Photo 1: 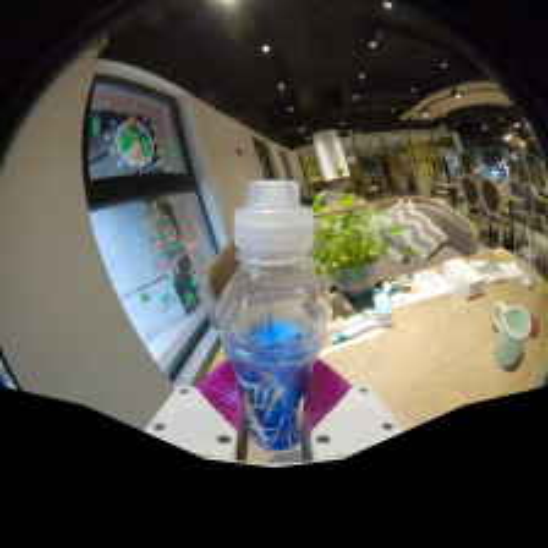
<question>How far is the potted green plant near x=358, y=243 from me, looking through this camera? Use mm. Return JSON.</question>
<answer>{"value_mm": 489}</answer>
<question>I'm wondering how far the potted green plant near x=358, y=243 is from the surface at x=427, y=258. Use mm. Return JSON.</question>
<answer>{"value_mm": 946}</answer>
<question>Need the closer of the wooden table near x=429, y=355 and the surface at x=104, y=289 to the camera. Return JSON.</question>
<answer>{"value": "wooden table near x=429, y=355"}</answer>
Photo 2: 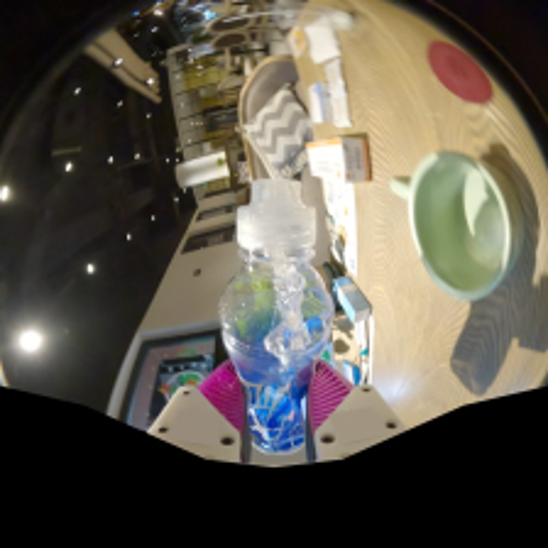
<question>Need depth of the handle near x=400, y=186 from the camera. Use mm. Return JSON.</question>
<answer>{"value_mm": 161}</answer>
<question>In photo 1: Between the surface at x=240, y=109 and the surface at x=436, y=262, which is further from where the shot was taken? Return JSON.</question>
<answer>{"value": "surface at x=240, y=109"}</answer>
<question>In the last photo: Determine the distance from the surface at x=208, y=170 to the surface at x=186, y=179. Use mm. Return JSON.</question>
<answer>{"value_mm": 599}</answer>
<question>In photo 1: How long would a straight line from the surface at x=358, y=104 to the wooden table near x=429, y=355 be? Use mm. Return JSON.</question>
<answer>{"value_mm": 5603}</answer>
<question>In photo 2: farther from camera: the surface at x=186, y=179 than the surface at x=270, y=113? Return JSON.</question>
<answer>{"value": true}</answer>
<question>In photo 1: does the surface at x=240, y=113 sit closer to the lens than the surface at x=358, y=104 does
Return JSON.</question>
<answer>{"value": true}</answer>
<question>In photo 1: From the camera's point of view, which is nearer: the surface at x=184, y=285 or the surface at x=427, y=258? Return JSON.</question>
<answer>{"value": "surface at x=427, y=258"}</answer>
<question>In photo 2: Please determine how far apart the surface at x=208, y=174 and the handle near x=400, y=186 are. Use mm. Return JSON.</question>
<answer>{"value_mm": 5205}</answer>
